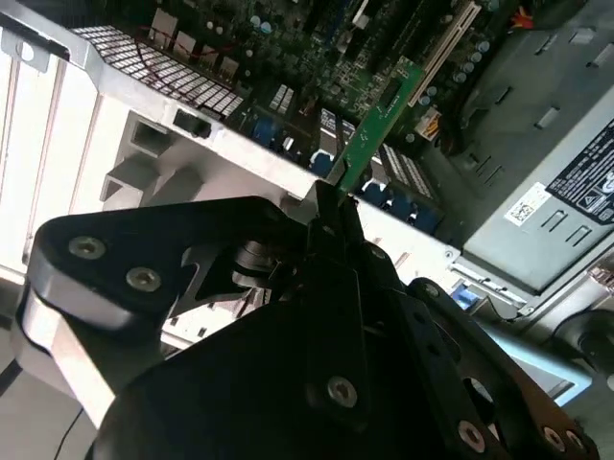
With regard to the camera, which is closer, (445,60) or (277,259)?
(277,259)

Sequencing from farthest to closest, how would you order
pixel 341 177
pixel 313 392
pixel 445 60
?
pixel 445 60, pixel 341 177, pixel 313 392

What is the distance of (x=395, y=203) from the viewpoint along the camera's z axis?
0.254 metres

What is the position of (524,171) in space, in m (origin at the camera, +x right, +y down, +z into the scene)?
(0.124, -0.032, 0.214)

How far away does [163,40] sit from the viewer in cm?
29.0

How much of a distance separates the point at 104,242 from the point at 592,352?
1.828ft

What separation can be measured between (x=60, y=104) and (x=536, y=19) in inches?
16.20

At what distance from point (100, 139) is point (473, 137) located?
35.1 cm

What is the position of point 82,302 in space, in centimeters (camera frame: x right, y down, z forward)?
(-4.1, 1.4, 6.9)

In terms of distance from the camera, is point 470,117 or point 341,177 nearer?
point 341,177

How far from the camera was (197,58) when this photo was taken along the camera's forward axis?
30.5cm

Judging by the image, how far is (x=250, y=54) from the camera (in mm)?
307

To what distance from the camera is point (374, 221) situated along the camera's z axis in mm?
222

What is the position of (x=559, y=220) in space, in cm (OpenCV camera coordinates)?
(15.0, -0.4, 22.1)

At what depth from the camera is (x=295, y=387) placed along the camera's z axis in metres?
0.070

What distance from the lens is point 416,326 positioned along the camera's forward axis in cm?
9.0

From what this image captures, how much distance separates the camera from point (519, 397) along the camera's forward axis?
0.296 feet

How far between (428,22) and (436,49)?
0.022 metres

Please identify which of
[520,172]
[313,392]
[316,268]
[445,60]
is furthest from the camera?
[445,60]

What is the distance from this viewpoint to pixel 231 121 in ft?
0.751

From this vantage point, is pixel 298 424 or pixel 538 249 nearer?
pixel 298 424

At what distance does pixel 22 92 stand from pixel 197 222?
1.268ft

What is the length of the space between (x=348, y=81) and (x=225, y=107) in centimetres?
11.9
